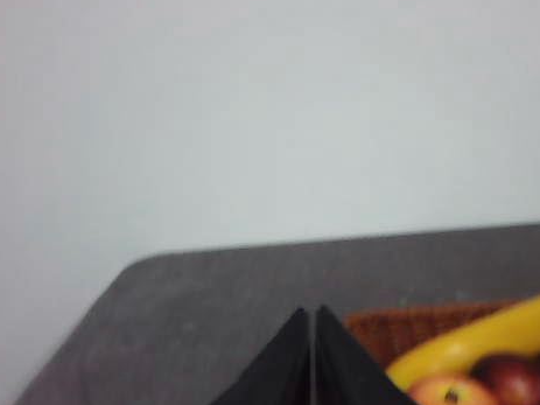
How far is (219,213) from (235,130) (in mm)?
123

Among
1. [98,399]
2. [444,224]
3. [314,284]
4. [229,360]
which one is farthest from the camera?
[444,224]

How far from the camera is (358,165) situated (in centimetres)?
73.8

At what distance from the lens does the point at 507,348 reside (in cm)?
38.3

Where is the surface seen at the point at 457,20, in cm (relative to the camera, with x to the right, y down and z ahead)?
(24.5, -23.8, 67.4)

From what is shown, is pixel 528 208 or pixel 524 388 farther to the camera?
pixel 528 208

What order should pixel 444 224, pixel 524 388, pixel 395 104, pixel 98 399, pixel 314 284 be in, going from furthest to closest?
pixel 444 224
pixel 395 104
pixel 314 284
pixel 98 399
pixel 524 388

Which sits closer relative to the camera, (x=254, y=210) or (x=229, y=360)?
(x=229, y=360)

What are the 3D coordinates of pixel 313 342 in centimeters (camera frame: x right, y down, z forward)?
(4.2, 13.5, 51.2)

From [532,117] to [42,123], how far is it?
667 millimetres

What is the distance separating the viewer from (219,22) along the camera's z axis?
690 millimetres

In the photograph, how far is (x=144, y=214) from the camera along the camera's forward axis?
776mm

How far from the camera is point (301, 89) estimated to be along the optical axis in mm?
710

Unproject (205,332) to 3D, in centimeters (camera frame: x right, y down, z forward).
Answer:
(-6.8, 13.9, 58.0)

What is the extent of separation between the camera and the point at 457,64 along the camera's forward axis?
690 mm

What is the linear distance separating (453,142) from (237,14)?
339 millimetres

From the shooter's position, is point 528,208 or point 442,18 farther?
point 528,208

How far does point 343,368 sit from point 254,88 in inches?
25.52

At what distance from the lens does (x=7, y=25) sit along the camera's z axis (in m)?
0.70

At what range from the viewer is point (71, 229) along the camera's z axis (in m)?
0.79

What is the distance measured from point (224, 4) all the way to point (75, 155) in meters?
0.29

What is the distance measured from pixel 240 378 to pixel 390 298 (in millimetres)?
531

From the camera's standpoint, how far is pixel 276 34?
69.1 cm
